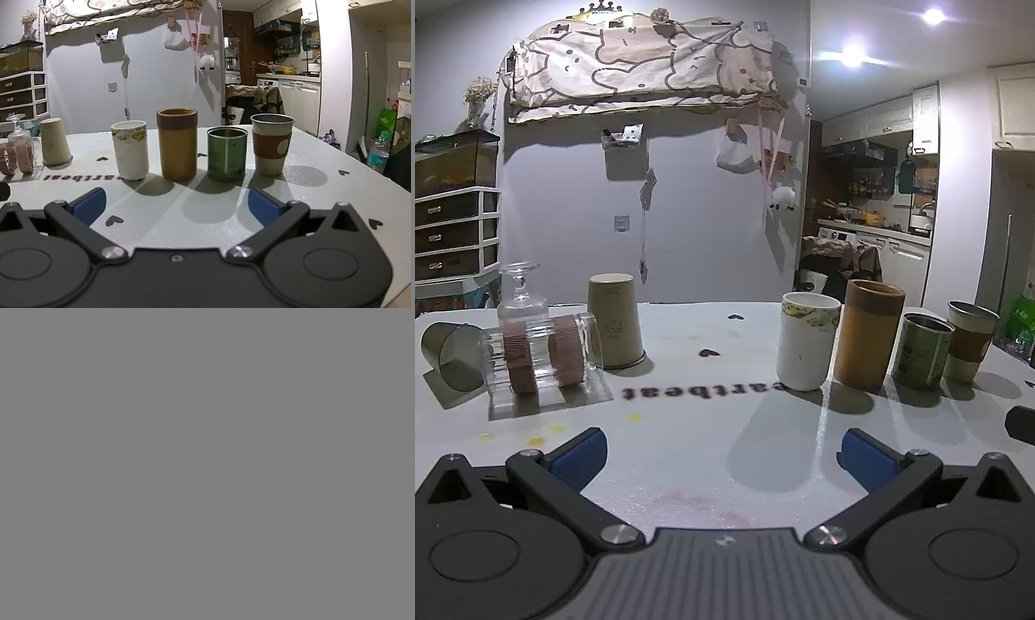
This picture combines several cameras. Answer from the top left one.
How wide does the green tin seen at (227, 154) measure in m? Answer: 0.067
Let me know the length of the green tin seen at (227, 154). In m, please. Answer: 0.103
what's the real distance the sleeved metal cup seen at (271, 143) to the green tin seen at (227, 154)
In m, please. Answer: 0.081
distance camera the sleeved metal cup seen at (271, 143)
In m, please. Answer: 0.356
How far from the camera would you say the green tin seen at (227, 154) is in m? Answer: 0.359
